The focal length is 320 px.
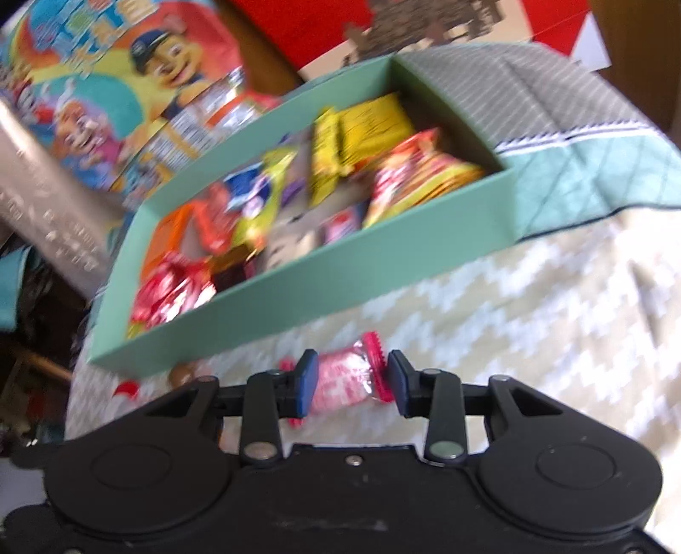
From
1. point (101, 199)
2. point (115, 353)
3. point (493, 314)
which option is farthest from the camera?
point (101, 199)

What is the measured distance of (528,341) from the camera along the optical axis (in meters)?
0.144

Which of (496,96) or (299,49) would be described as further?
(299,49)

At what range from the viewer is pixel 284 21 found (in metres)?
0.321

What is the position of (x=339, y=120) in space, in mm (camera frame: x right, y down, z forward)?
(-14, -165, 297)

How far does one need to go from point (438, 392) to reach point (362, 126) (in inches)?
9.97

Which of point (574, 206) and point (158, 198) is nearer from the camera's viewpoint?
point (574, 206)

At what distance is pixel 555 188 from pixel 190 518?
0.241 m

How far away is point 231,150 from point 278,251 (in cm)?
19.6

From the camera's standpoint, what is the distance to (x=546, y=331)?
0.464 feet

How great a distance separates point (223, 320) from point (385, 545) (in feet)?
0.604

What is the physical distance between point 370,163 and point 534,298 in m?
0.137

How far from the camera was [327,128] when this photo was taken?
0.958ft

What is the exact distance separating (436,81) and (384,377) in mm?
340

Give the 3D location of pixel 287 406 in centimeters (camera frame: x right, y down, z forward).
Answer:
(-2.0, 3.8, 8.9)

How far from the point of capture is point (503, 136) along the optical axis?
22.2 centimetres

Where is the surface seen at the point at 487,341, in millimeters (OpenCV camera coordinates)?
(72, 32, 155)

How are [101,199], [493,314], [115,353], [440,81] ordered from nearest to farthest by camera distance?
[493,314] < [115,353] < [440,81] < [101,199]

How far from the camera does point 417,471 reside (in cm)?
5.0

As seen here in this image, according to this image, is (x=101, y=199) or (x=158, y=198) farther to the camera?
(x=101, y=199)

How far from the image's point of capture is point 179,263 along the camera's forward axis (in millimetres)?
252

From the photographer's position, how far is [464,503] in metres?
0.041

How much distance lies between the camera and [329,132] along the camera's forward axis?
0.943ft
